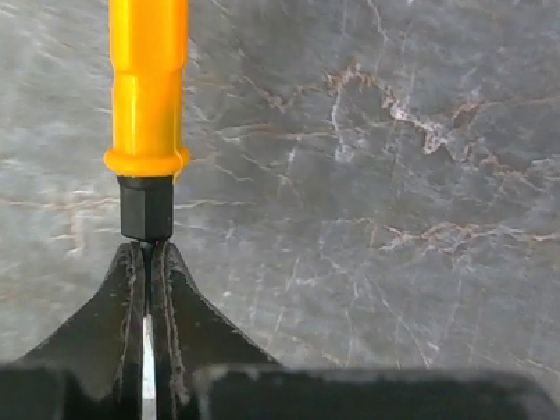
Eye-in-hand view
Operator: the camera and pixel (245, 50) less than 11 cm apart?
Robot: no
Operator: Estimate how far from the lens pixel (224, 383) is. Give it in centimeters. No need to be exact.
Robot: The z-distance from the camera to pixel (224, 383) is 3 cm.
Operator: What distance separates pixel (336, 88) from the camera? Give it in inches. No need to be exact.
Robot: The distance between the lens and pixel (336, 88) is 7 in.
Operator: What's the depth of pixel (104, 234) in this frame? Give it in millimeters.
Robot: Pixel (104, 234) lies at roughly 186 mm from the camera.
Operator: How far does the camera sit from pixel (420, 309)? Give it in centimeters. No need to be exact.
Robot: Measured from the camera, pixel (420, 309) is 20 cm away.
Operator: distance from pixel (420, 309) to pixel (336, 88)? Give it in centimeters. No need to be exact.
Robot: The distance of pixel (420, 309) from pixel (336, 88) is about 8 cm.
